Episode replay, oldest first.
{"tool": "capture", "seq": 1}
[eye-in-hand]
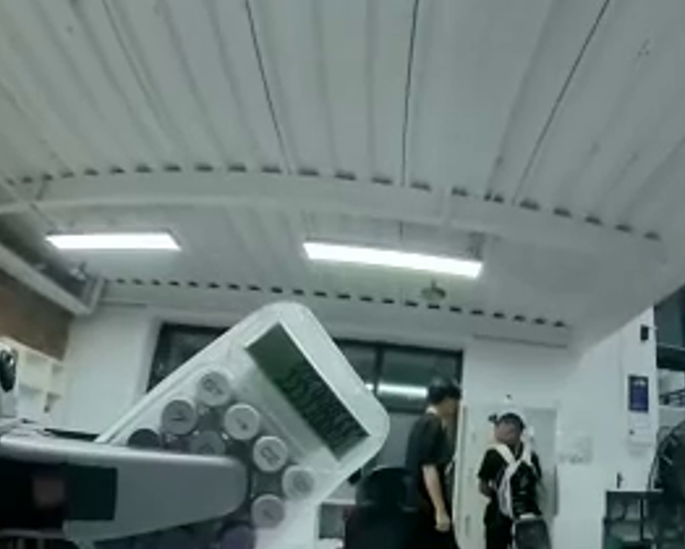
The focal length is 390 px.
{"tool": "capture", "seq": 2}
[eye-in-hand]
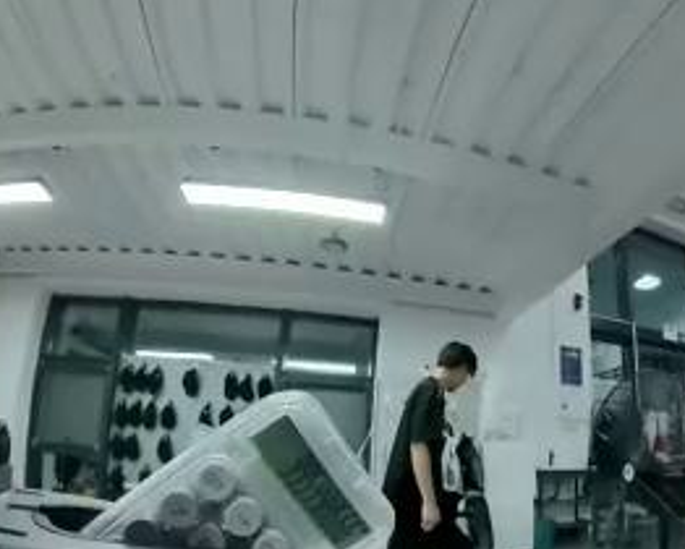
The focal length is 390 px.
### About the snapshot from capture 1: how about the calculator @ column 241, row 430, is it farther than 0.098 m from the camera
Yes

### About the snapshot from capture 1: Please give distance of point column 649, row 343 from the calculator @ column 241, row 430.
The distance from point column 649, row 343 to the calculator @ column 241, row 430 is 5.0 m.

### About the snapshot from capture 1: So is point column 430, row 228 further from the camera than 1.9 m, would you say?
Yes

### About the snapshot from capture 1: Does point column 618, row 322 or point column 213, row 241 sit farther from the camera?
Between point column 618, row 322 and point column 213, row 241, the object deeper in the scene is point column 213, row 241.

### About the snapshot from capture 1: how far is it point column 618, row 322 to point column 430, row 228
The estimated distance from point column 430, row 228 to point column 618, row 322 is 1.9 m.

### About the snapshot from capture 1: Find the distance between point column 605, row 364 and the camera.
Point column 605, row 364 appears at a camera distance of 3.6 m.

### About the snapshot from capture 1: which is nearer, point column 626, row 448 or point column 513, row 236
Looking at point column 626, row 448 and point column 513, row 236, what sits nearer the lens is point column 513, row 236.

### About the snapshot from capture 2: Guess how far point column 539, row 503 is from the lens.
In camera coordinates, point column 539, row 503 has a depth of 2.9 m.

